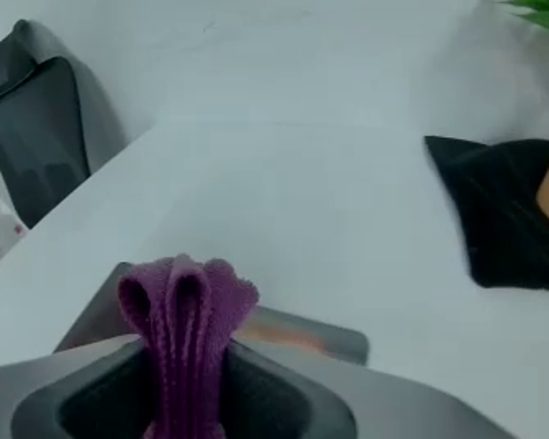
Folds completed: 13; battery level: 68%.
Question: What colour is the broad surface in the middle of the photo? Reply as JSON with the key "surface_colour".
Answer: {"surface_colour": "white"}

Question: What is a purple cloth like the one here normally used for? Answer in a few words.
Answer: Wiping or drying things

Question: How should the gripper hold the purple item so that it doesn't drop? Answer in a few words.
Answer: Pinch the folds firmly together

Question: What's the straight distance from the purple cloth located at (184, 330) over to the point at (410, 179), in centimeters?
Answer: Roughly 30.1 centimetres in a straight line.

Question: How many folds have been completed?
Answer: 13 folds have been completed.

